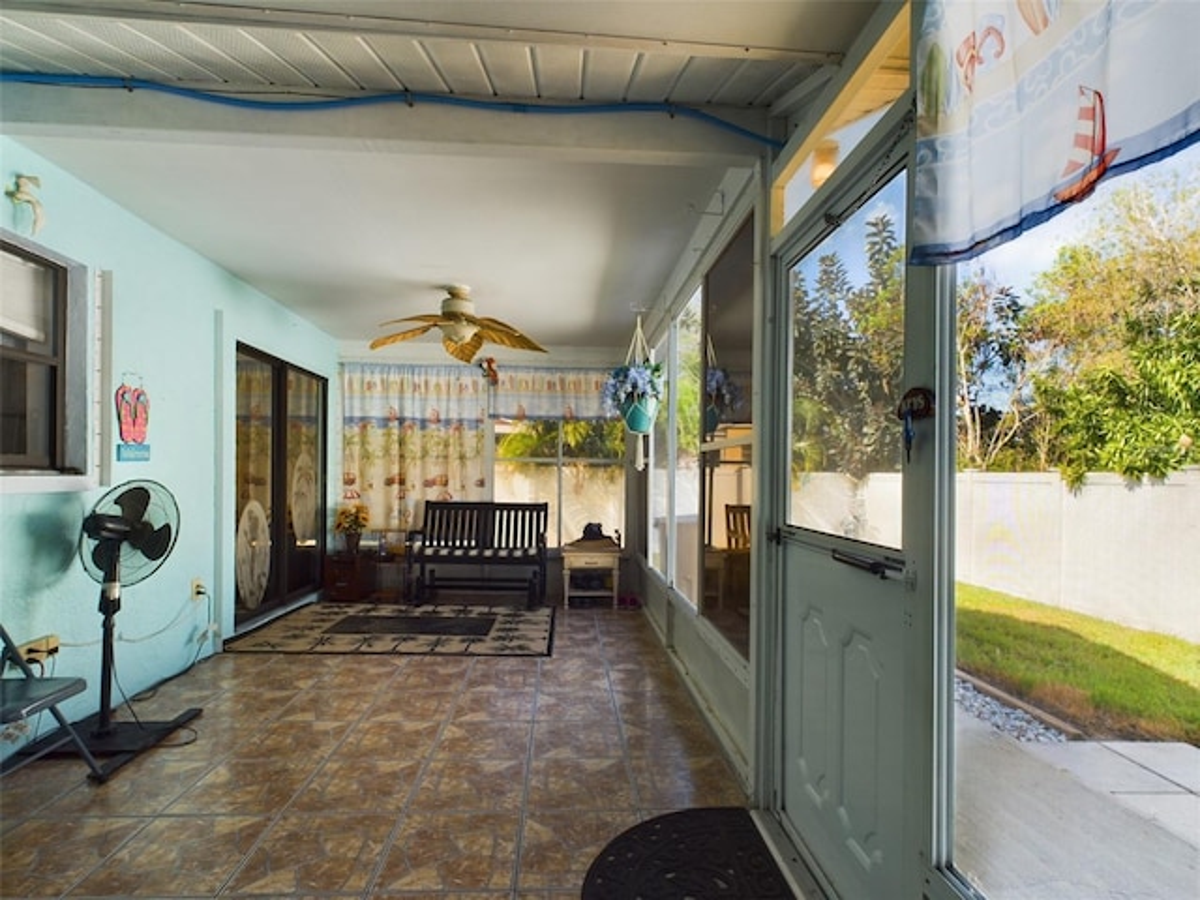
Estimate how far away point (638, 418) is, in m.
3.50
